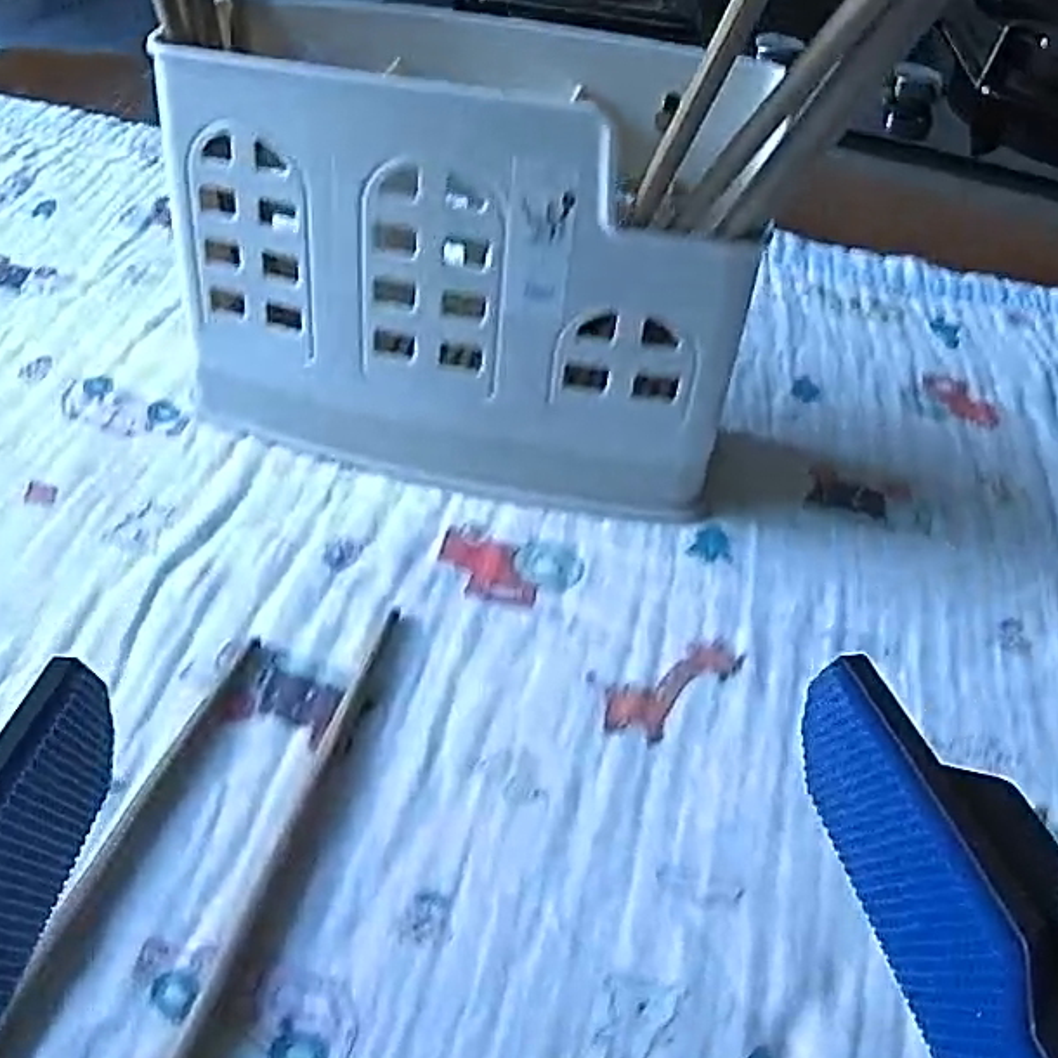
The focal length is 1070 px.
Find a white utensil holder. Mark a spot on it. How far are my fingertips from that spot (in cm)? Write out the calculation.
Where the fingertips would meet: at (457, 688), depth ≈ 12.9 cm
White utensil holder: at (418, 288), depth ≈ 32.4 cm
Ahead = object depth − fingertip depth = 32.4 − 12.9 = 19.5 cm
Right of the fingertips ≈ -1.0 cm
Down from the fingertips ≈ -6.8 cm
Distance = √(ahead² + right² + down²) = √(19.5² + (-1.0)² + (-6.8)²) = 20.7 cm
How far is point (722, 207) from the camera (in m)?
0.286
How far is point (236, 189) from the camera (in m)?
0.327
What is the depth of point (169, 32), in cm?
31.4
